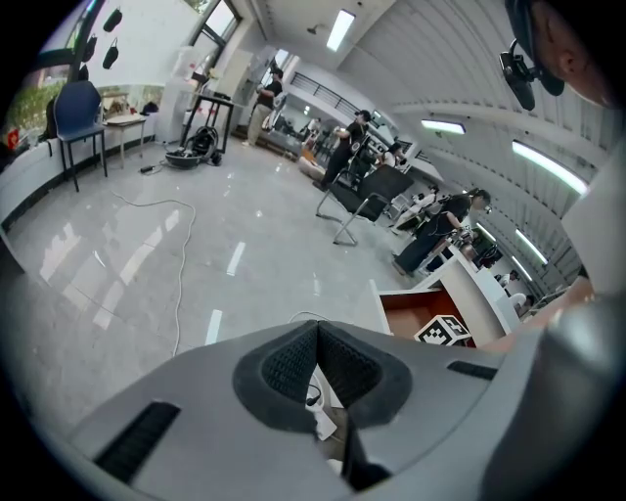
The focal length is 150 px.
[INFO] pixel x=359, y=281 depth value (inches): 51.8
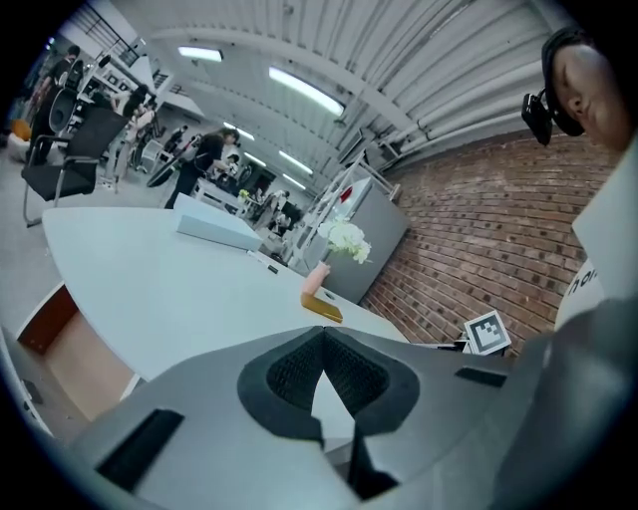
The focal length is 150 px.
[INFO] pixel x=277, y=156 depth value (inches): 168.3
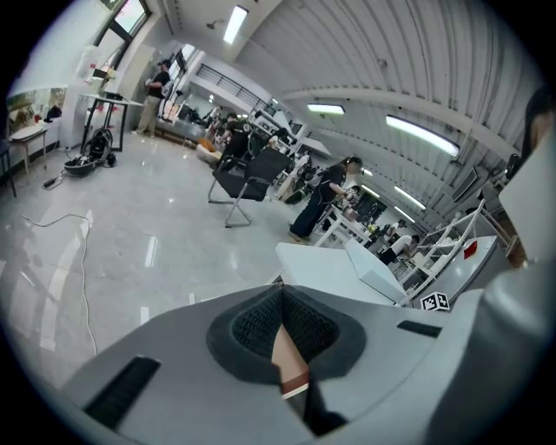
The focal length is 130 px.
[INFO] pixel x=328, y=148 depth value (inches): 187.3
